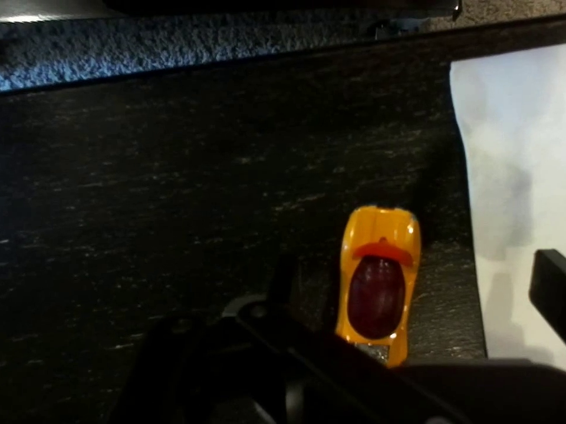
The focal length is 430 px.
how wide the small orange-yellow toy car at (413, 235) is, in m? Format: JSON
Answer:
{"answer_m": 0.029}
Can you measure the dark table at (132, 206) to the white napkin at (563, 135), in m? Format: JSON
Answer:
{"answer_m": 0.180}
